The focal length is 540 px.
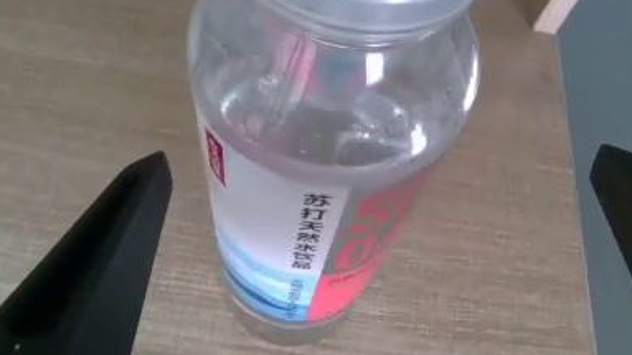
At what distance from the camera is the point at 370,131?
0.09m

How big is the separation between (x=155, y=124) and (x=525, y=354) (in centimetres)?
20.8

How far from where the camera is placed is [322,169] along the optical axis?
9.6cm

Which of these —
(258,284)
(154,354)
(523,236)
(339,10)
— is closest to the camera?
(339,10)

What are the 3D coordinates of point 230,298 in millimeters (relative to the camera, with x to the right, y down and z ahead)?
(-38, 53, 236)

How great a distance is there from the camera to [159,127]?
0.891ft

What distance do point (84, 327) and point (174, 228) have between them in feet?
0.56

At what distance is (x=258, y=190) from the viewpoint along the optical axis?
0.11 meters

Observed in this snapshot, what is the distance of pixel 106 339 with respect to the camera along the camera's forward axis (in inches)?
3.40

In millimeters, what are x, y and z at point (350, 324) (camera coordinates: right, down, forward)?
(15, 65, 236)

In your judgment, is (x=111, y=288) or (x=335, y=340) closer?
(x=111, y=288)

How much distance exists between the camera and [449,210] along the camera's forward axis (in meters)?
0.27

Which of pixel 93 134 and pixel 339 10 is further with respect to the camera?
pixel 93 134

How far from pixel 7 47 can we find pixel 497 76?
268 millimetres

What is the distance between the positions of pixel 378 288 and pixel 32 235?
0.16 m

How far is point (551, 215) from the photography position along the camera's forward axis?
274mm

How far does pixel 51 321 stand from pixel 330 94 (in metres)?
0.06

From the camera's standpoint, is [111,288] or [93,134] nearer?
[111,288]

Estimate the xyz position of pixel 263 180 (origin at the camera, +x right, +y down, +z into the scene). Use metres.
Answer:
(-0.010, 0.001, 0.102)

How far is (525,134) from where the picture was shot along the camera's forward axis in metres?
0.30

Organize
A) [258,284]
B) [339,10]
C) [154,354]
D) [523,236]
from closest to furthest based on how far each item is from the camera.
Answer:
[339,10]
[258,284]
[154,354]
[523,236]

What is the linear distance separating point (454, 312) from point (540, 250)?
0.192ft

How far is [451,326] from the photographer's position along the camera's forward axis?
0.24 metres
